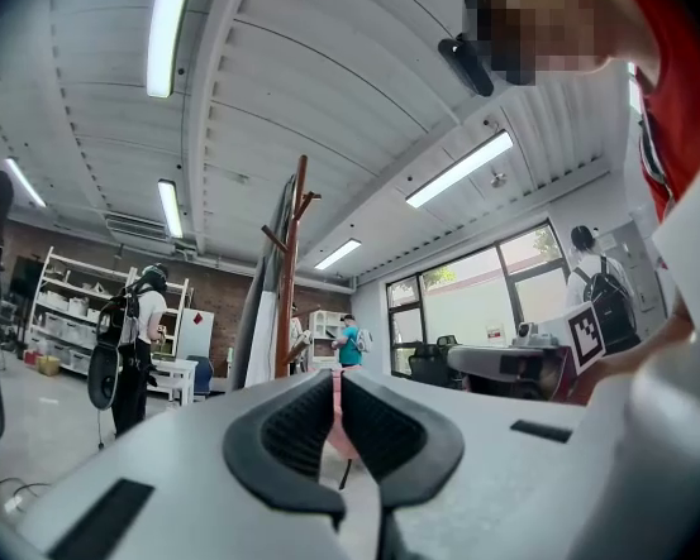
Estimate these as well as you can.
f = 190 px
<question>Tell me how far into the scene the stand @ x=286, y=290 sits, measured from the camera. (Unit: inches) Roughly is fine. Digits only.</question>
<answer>18</answer>
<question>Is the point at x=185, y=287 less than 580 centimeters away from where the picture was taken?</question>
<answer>yep</answer>
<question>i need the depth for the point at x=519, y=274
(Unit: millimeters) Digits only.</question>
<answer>2590</answer>
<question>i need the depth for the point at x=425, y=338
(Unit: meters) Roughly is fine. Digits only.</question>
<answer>3.72</answer>
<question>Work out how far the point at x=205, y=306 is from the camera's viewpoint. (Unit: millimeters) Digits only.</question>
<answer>3225</answer>
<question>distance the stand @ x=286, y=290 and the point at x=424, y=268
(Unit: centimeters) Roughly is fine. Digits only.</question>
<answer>398</answer>
